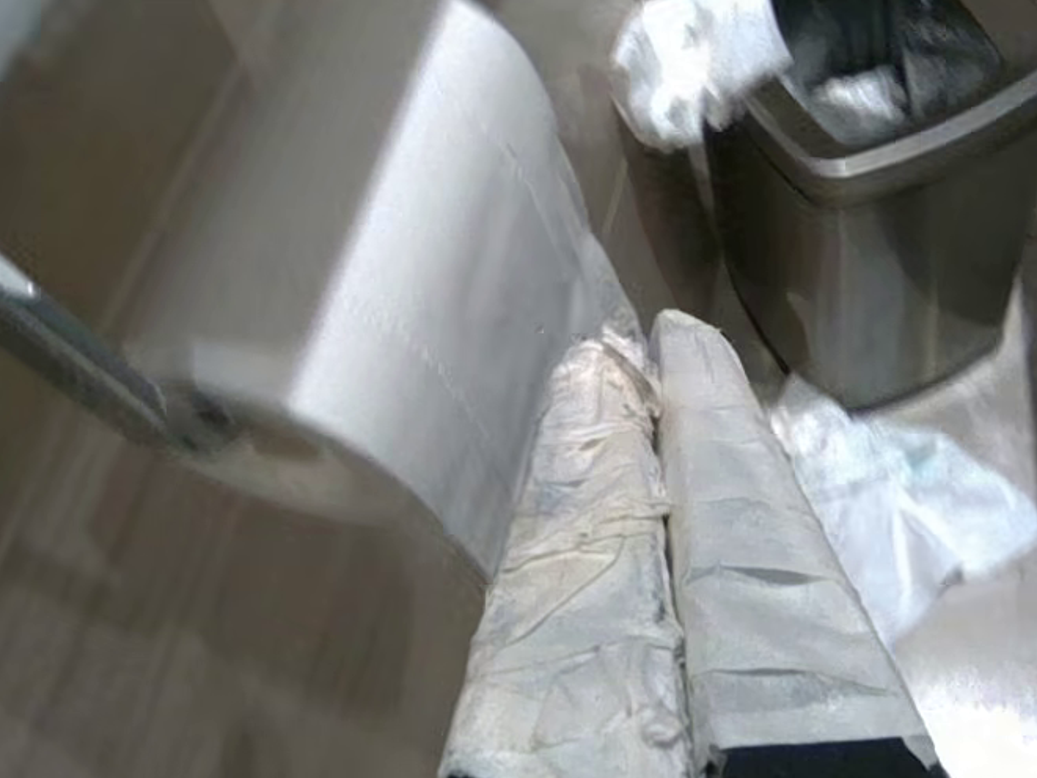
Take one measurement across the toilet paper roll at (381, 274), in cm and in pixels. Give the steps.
Physical span ≈ 11.9 cm
Endpoints: (290, 505), (485, 13)
Span in pixels = √((485 - 290)² + (505 - 13)²) = 529 px
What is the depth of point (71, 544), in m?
0.250
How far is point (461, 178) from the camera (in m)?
0.219
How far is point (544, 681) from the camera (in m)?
0.085
